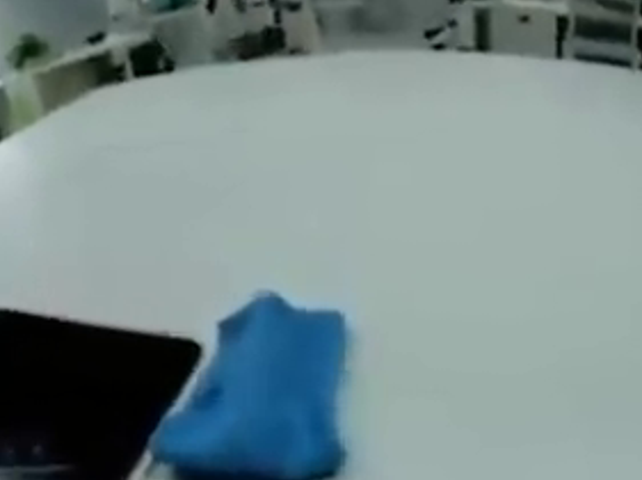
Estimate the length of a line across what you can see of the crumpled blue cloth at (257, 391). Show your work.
Real size ≈ 8.2 cm
Edges: (187, 390), (340, 394)
Size in the image = √((340 − 187)² + (394 − 390)²) = 153 px
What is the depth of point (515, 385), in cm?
22.8
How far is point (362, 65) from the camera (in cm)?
88.5
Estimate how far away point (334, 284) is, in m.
0.325
